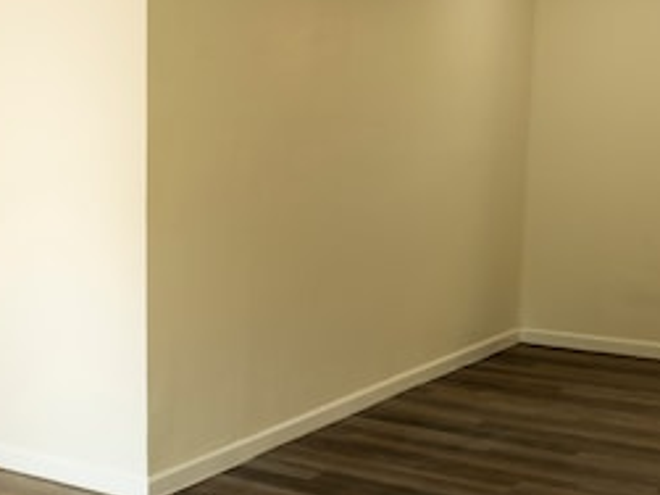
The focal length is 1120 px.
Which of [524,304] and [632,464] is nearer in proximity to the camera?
[632,464]

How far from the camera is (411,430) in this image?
509 cm

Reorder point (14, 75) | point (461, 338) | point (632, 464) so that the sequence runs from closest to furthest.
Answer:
1. point (14, 75)
2. point (632, 464)
3. point (461, 338)

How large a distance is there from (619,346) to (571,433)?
6.54ft

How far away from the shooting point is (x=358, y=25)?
5.06 metres

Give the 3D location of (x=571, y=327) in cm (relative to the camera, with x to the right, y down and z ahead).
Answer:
(147, 50, 720)

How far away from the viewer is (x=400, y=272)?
5686 mm

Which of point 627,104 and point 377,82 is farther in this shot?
point 627,104

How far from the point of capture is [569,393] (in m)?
5.96

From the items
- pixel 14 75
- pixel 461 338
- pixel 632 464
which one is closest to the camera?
pixel 14 75

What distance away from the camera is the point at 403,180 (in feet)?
18.5

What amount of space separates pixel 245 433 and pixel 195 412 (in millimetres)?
382

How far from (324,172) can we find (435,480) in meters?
1.38

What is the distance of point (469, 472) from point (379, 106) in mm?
1769

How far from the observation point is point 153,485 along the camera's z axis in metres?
3.91

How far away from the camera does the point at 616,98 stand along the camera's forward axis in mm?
6953

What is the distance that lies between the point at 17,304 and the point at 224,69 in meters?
1.16

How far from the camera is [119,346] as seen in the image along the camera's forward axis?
3880 millimetres

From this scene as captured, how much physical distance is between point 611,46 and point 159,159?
12.8 ft

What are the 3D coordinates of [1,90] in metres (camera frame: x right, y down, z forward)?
(-1.21, -0.58, 4.04)

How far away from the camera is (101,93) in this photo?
3819mm

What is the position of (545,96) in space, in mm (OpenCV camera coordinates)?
(1288, -913, 7141)

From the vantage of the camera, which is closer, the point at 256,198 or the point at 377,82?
the point at 256,198
